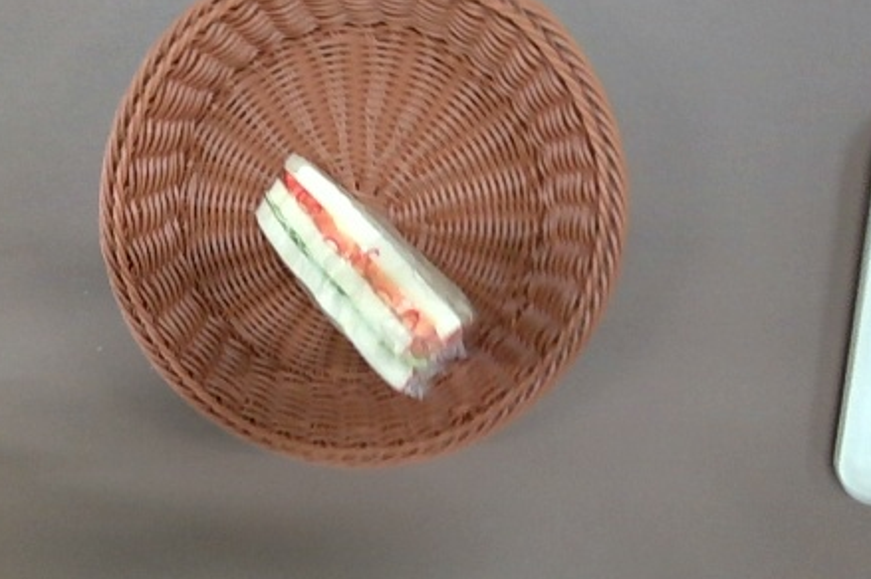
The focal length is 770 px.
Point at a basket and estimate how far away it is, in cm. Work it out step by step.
Pixel: (193, 104)
Edge pixels: (100, 201), (625, 201)
Apparent size = 625 - 100 = 525 px
Real size ~ 28.8 cm
Distance = focal length * real size / apparent size = 770 * 28.8 / 525 = 42.2 cm
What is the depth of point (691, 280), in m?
0.49
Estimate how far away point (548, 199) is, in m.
0.46
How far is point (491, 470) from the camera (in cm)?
53.5
